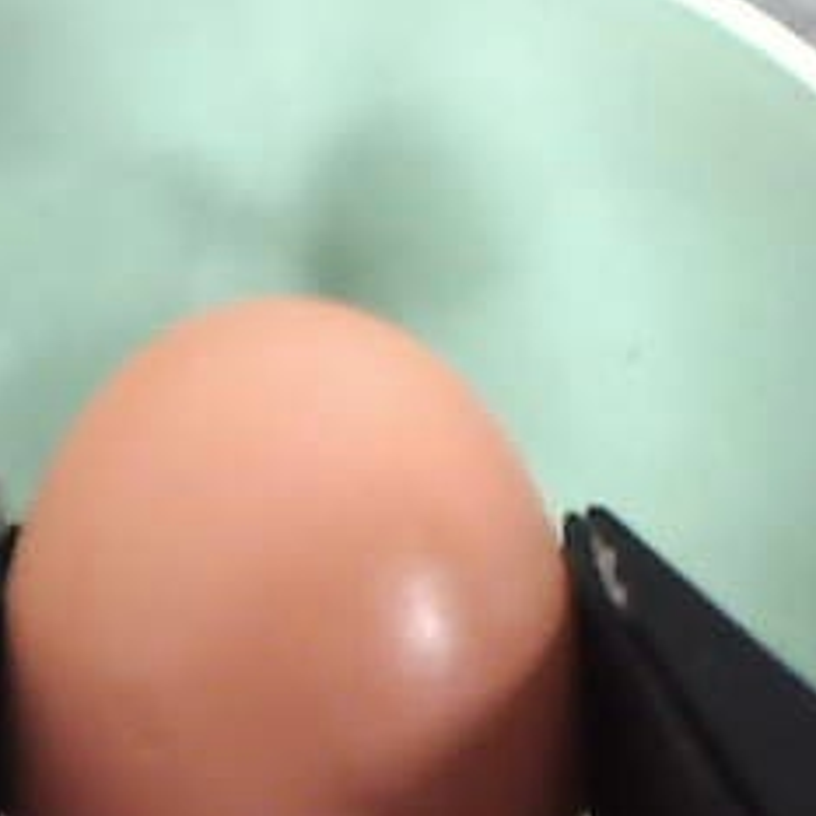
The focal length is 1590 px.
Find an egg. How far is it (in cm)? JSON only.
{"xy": [299, 765], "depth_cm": 9.3}
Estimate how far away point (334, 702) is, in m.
0.09
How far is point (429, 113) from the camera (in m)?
0.16
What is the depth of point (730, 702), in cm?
9.6
